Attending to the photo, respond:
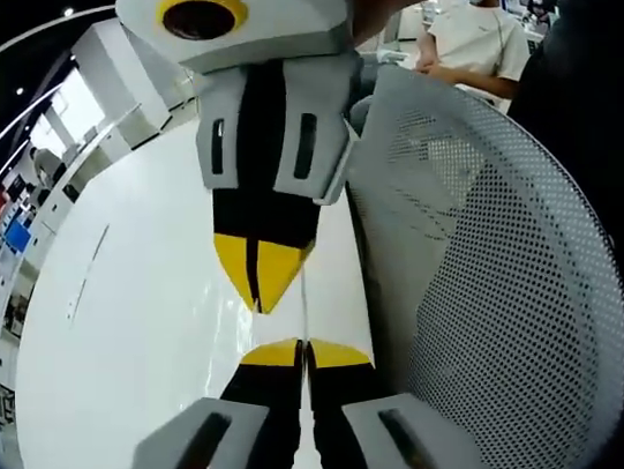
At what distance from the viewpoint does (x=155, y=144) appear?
709 millimetres

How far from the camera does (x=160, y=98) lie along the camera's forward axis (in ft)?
11.276

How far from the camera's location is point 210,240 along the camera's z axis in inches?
12.92

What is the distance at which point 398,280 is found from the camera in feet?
0.740

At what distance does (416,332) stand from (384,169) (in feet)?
0.550

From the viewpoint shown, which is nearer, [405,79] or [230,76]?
[230,76]

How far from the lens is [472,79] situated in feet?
2.014

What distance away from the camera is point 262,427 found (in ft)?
0.152

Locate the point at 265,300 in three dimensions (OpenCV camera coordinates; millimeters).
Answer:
(-23, 33, 118)

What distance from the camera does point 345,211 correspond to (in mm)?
297

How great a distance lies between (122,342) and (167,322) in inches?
4.08

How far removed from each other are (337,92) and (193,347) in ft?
0.914

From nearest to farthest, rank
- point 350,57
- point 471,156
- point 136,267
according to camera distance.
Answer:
point 350,57
point 471,156
point 136,267

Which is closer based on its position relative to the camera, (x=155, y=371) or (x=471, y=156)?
(x=471, y=156)

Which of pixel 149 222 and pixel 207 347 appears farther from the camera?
pixel 149 222

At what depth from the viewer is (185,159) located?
52.3cm

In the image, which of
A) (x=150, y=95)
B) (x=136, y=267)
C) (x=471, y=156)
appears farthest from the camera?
(x=150, y=95)

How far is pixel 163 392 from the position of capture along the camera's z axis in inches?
7.96

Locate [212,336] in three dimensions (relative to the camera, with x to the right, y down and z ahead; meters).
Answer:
(-0.108, 0.114, 0.238)

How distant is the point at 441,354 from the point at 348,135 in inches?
6.92

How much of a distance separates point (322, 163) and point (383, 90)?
0.647ft

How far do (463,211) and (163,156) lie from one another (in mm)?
736

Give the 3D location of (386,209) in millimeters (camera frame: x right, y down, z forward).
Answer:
(80, -26, 252)
